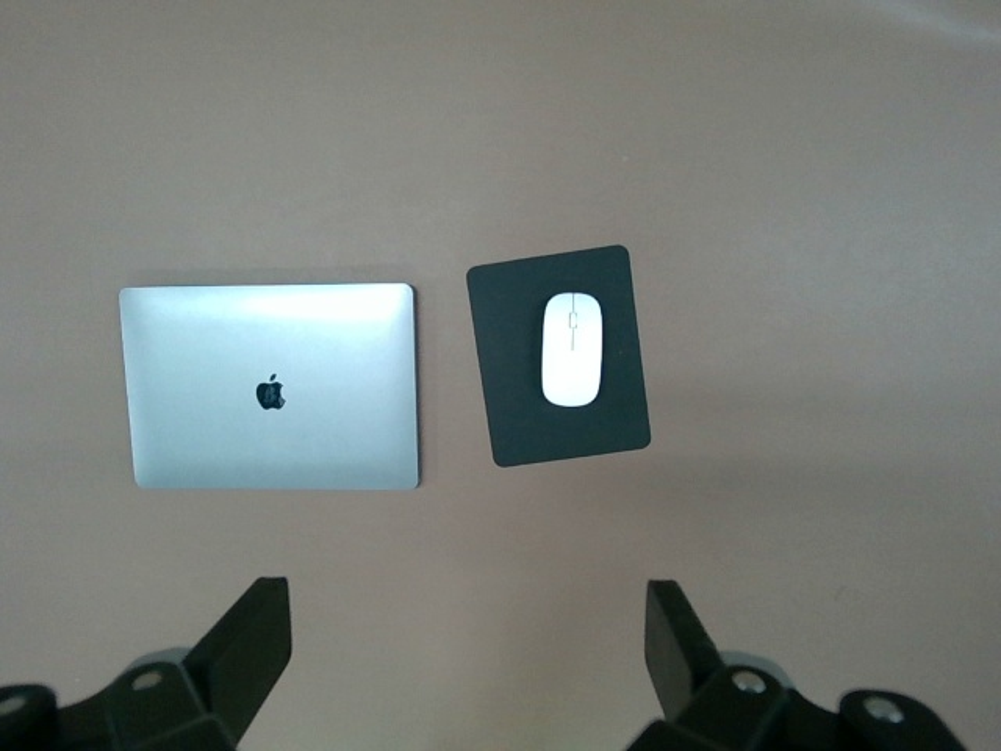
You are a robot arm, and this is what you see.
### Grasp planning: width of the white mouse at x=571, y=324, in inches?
approx. 2.2 in

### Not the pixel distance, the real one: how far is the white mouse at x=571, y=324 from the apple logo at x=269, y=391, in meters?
approx. 0.315 m

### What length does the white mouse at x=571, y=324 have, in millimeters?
approx. 111 mm

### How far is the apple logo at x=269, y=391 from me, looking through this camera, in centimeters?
approx. 62.2 cm

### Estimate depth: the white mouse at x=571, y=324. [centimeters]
approx. 58.7 cm

